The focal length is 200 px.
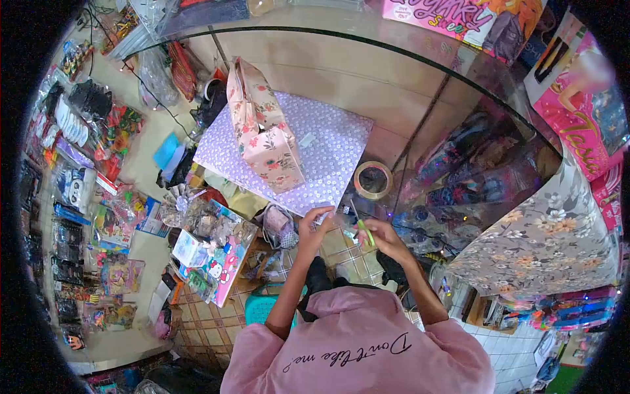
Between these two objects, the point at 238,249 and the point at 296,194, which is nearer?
the point at 296,194

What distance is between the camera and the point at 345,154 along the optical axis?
525 mm

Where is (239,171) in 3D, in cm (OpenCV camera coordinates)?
(-24.9, -6.6, 52.5)

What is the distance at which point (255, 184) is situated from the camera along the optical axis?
1.704 ft

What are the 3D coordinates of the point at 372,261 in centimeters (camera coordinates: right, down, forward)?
(32.9, 49.5, 143.5)

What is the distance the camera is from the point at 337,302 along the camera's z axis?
1.447ft

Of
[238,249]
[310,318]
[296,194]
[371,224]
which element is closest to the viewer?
[310,318]

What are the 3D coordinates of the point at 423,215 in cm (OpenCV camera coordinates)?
(32.7, 6.9, 64.0)

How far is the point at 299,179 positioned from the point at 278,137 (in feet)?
0.598

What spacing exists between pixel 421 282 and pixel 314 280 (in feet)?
3.669

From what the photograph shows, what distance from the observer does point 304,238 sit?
419mm

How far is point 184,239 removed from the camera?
2.622ft

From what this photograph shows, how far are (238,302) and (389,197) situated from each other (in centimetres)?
141.8

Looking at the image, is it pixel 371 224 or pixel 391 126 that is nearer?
pixel 371 224

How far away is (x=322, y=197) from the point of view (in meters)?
0.499

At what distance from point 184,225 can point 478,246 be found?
108.4 centimetres

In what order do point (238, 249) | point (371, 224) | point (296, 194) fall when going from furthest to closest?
point (238, 249), point (296, 194), point (371, 224)

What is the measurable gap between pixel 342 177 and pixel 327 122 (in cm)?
17.4

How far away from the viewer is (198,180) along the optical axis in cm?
99.8

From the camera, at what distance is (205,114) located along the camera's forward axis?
53.8 cm

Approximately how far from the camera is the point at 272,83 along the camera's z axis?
0.572 metres

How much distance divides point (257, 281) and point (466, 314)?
5.768ft
